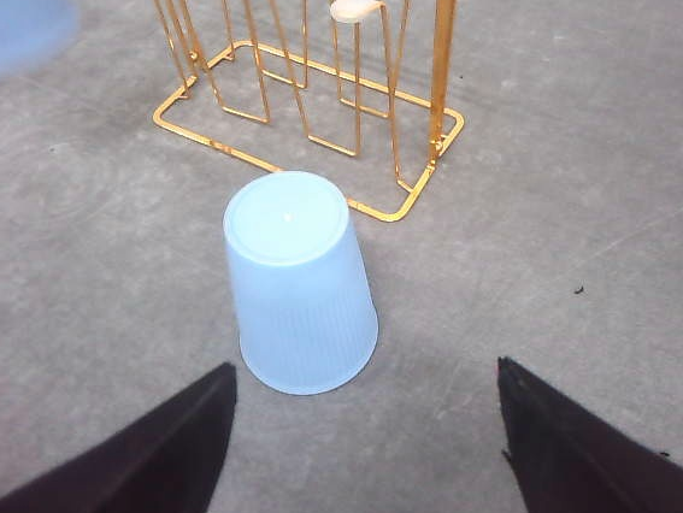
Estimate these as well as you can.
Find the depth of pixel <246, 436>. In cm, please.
Around 29.6 cm

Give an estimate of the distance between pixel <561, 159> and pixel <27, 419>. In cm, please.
Around 38.7 cm

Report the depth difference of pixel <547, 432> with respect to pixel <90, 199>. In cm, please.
Around -30.8 cm

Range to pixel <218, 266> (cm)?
Around 36.3 cm

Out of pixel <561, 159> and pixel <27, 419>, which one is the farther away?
Pixel <561, 159>

